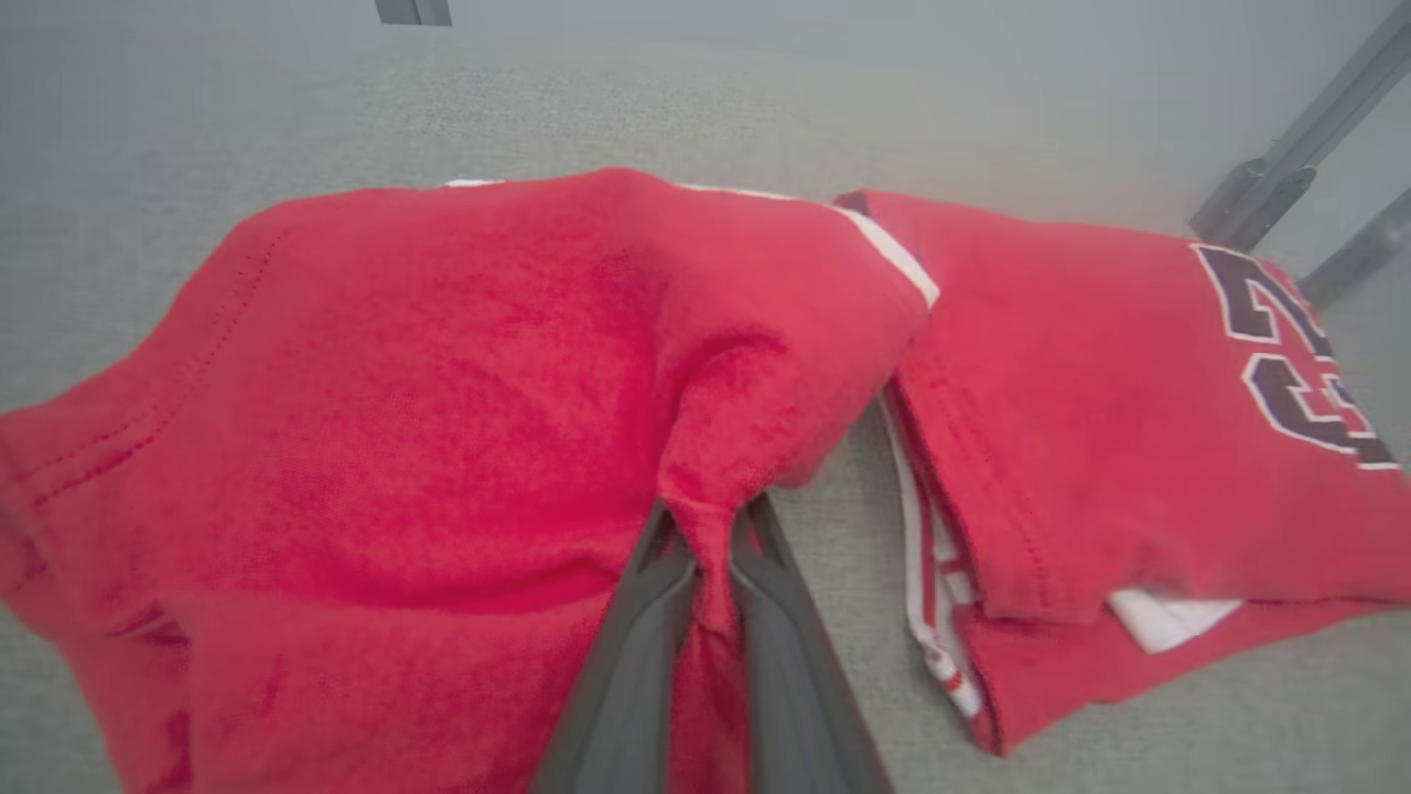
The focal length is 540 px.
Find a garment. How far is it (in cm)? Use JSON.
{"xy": [1159, 500], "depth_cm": 13.8}
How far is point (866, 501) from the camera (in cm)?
15.4
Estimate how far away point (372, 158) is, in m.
0.216
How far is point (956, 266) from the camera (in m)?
0.162
